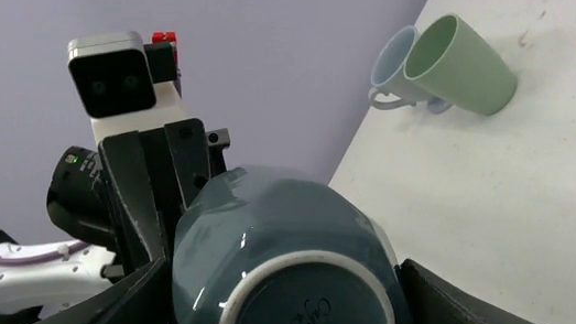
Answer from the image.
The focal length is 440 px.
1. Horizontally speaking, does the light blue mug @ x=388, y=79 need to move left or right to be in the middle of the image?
left
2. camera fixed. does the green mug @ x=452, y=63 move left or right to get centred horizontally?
left
